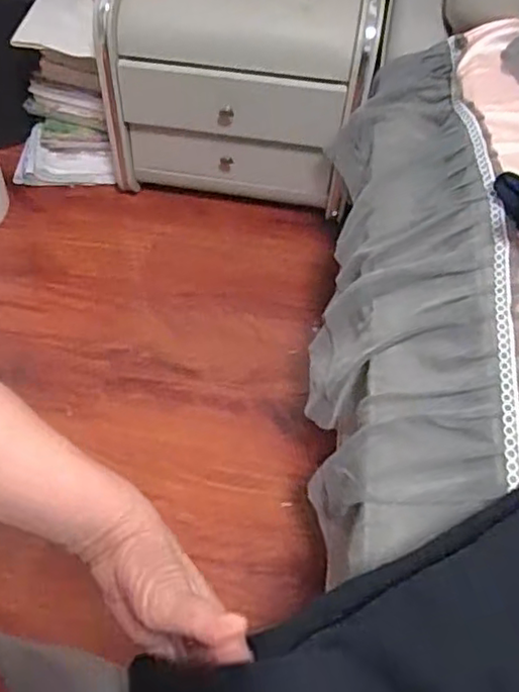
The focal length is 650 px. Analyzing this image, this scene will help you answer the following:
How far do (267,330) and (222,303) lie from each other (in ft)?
0.333

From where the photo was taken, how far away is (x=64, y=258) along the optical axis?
4.100 ft

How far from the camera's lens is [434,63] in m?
0.972

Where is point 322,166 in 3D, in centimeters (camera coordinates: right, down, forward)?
(11.5, -32.8, 116.5)

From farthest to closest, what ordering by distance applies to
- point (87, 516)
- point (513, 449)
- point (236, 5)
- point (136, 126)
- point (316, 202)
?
point (316, 202)
point (136, 126)
point (236, 5)
point (513, 449)
point (87, 516)

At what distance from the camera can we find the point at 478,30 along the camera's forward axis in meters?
0.951

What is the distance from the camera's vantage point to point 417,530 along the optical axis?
2.164 feet

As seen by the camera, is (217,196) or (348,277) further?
(217,196)

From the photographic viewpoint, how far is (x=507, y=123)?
859 mm

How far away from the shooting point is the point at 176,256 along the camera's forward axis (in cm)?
126.1

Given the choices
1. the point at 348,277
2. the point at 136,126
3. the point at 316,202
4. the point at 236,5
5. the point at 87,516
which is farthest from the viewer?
the point at 316,202

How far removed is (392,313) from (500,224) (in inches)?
6.33

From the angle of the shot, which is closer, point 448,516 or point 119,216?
point 448,516

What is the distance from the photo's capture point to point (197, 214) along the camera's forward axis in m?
1.308

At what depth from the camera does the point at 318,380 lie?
90.2 centimetres

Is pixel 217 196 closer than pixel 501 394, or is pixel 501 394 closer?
pixel 501 394

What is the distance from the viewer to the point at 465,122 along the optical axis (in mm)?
870

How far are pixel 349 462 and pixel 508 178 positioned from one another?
0.379m

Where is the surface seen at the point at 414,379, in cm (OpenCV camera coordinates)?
(16.5, 3.2, 73.6)

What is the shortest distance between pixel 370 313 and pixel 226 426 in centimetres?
36.9

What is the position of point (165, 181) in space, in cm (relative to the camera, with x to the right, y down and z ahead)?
(-19.3, -33.4, 128.2)

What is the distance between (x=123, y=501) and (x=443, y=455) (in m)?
0.364

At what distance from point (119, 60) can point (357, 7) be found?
1.329 feet
